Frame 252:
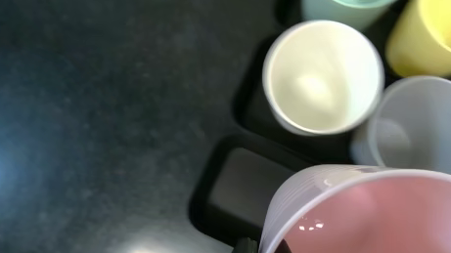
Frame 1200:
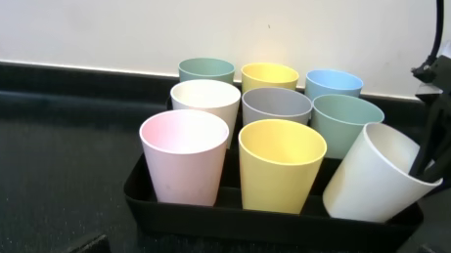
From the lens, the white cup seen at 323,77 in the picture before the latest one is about 23 cm away.
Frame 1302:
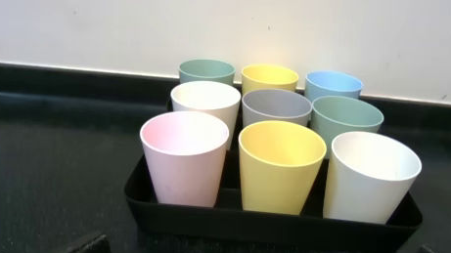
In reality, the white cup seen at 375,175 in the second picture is 6 cm wide.
